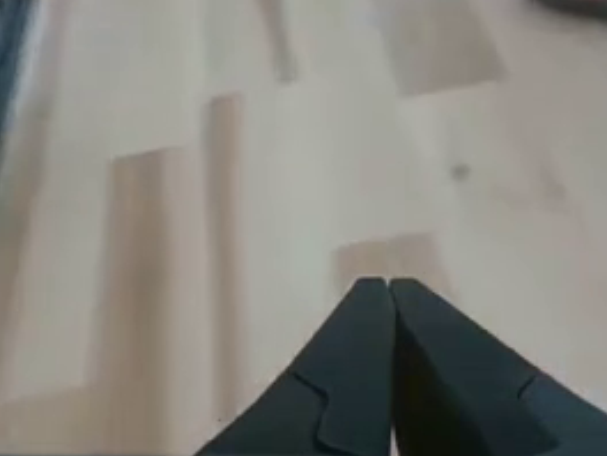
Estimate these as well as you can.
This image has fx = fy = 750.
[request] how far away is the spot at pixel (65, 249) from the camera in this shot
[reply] 299 mm.
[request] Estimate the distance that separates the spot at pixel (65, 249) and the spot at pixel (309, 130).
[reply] Roughly 112 mm in a straight line.
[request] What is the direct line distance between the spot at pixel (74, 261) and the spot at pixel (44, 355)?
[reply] The distance is about 41 mm.
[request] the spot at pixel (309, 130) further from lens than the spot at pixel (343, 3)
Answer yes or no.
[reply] No.
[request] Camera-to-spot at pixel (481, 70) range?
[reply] The camera is 326 mm from the spot at pixel (481, 70).
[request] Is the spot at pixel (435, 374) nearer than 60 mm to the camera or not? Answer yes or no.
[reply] No.
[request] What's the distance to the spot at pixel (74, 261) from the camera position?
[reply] It's 294 mm away.
